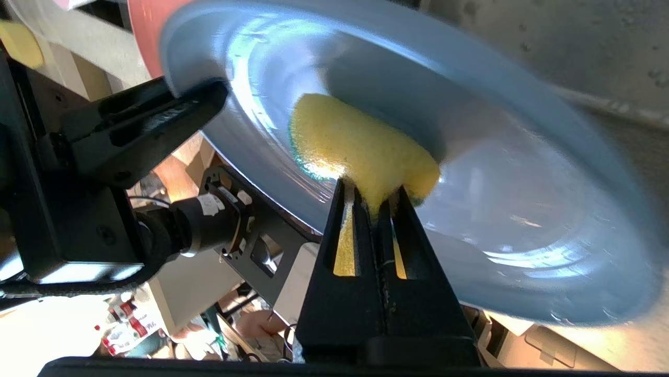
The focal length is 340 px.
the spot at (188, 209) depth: 467 mm
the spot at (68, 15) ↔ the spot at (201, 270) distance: 1206 mm
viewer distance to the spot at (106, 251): 160 mm
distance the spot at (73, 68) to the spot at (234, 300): 1516 mm
